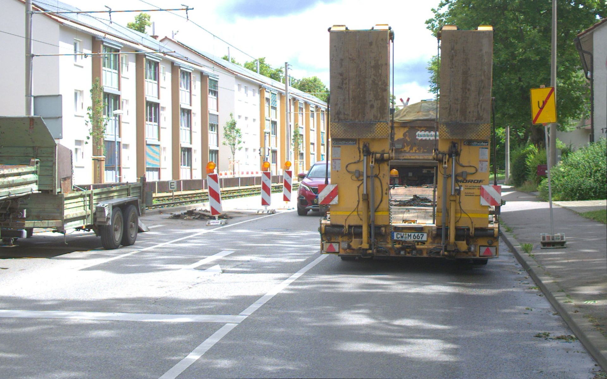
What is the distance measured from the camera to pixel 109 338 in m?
9.64

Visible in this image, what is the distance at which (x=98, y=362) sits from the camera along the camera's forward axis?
28.3 feet

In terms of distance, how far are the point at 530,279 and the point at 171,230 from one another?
11550 mm

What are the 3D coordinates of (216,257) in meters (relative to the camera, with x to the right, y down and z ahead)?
(-1.42, 1.18, 18.06)

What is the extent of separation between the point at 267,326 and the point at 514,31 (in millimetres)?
44491

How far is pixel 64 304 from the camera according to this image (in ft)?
39.5

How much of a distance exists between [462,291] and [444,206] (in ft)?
15.8

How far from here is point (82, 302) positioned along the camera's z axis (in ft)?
39.7

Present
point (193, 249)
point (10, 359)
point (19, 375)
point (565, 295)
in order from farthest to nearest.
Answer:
point (193, 249), point (565, 295), point (10, 359), point (19, 375)

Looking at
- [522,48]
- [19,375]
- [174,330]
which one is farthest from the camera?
[522,48]

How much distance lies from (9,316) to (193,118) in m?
63.7

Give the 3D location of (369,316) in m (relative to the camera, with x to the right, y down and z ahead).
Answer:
(0.70, 1.35, 11.22)

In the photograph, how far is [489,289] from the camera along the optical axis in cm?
1402

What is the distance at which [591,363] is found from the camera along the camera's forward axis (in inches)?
345

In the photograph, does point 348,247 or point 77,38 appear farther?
point 77,38

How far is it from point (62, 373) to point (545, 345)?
4.24 metres

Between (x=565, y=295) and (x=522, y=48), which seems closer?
(x=565, y=295)

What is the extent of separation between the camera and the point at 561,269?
15.4 m

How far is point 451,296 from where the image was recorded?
13085 mm

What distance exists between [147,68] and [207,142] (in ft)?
45.0

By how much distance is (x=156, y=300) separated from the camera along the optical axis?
12.4m

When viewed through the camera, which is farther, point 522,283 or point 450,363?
point 522,283

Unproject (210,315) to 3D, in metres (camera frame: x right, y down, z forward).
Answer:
(-0.94, 1.33, 11.17)
